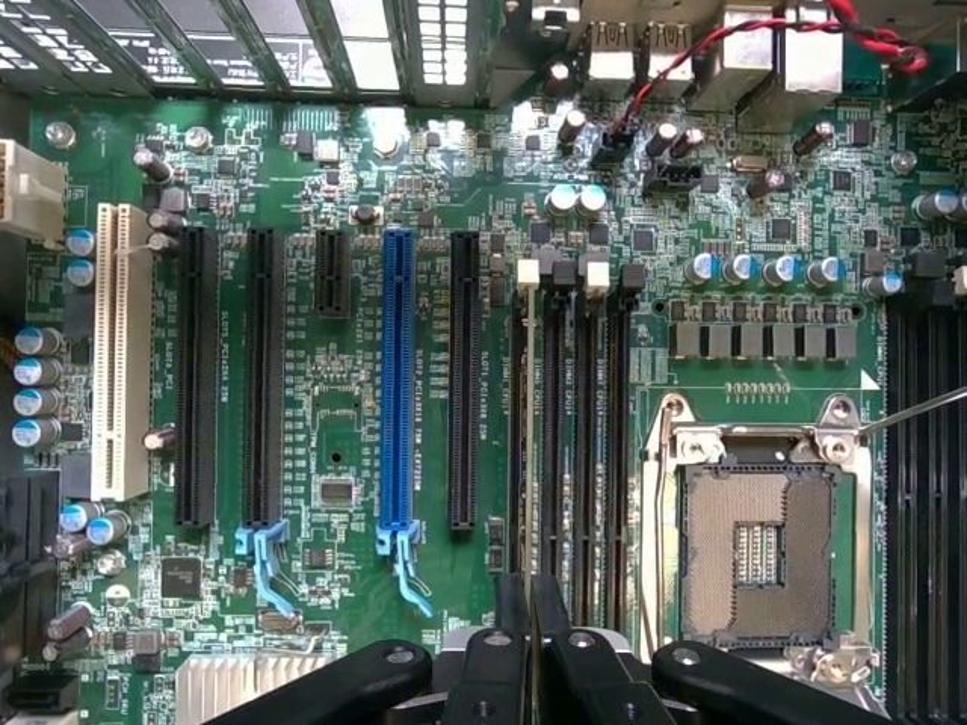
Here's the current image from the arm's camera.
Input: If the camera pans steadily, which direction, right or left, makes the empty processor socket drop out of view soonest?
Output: left
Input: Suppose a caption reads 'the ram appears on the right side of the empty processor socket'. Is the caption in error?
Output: yes
